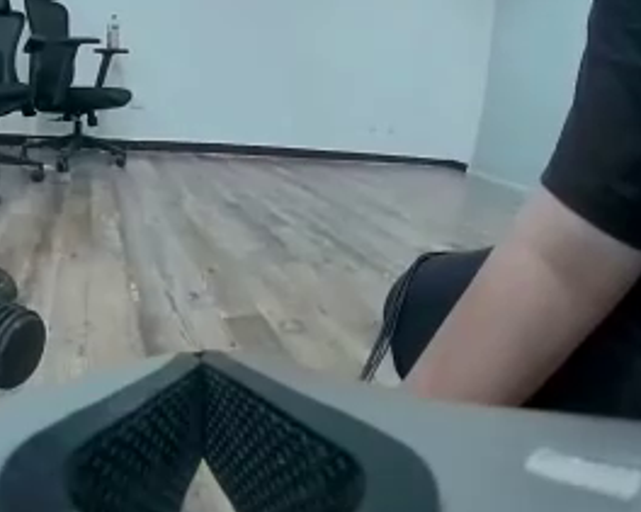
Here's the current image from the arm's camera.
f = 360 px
Input: Between the point at x=520, y=47 and the point at x=435, y=222, which is nearer the lens?
Output: point at x=435, y=222
Input: In this image, is the point at x=27, y=57 over 0.6 m away from the camera? Return a boolean.
Output: true
Input: What's the z-distance of the point at x=399, y=151 from the camera? Answer in m. Just the number.
Output: 3.85
Input: As seen in the photo, which lies farther from the camera: the point at x=370, y=319 or the point at x=200, y=107?
Output: point at x=200, y=107
Input: Report the point-to-point distance between the point at x=370, y=319 and the point at x=435, y=222. Answer in m. Just the number.
Output: 1.18
Input: Is the separation between the point at x=440, y=192 and the camera under 1.2 m? Return a boolean.
Output: false
